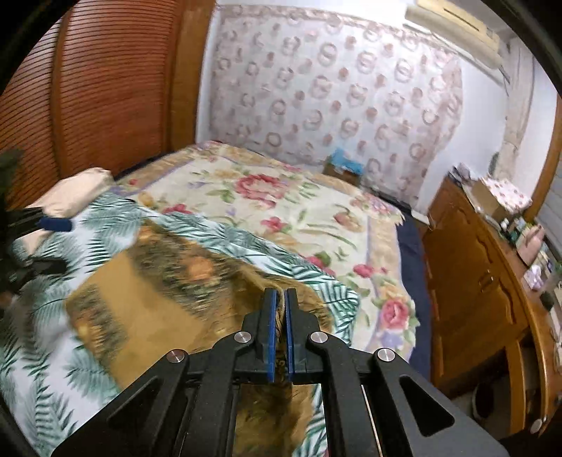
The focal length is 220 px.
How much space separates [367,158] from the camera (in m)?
1.670

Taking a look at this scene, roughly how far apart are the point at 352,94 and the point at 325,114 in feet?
0.971

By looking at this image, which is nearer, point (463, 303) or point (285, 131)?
point (463, 303)

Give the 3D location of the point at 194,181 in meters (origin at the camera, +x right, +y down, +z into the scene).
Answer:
(-0.404, -0.283, 0.980)

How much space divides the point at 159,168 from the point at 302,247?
807 millimetres

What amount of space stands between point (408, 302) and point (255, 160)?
1.108m

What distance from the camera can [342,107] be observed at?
1.516 meters

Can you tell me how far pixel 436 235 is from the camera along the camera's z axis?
4.747 feet

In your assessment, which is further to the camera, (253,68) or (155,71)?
(253,68)

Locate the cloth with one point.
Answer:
(155, 295)

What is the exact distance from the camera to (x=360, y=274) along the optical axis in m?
0.735

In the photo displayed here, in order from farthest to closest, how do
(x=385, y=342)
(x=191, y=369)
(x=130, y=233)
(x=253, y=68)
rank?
(x=253, y=68) → (x=385, y=342) → (x=130, y=233) → (x=191, y=369)

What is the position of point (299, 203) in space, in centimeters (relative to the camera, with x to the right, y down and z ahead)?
(9.5, -17.4, 101.3)

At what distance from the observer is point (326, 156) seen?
1807 millimetres

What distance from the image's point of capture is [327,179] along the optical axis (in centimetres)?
127.1

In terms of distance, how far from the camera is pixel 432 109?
120.1 centimetres

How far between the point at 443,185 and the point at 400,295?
1446 mm

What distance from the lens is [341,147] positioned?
1.711m
